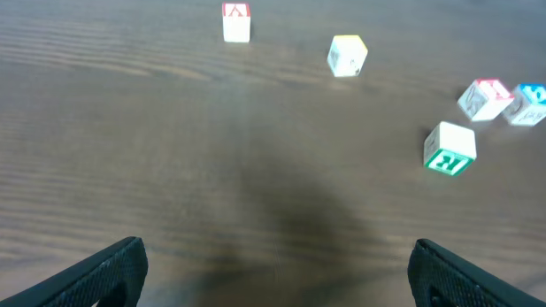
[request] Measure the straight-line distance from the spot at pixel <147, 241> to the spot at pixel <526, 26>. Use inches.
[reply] 23.2 inches
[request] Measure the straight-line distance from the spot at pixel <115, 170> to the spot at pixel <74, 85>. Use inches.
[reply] 4.4 inches
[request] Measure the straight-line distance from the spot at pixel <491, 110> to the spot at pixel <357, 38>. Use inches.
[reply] 6.1 inches
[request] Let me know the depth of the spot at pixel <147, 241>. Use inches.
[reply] 7.7 inches
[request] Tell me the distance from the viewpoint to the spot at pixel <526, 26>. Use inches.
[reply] 17.0 inches
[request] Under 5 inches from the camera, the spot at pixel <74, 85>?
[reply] No
